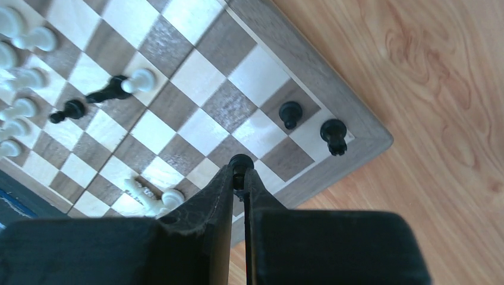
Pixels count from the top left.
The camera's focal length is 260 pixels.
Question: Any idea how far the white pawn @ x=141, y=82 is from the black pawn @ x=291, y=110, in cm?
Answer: 10.4

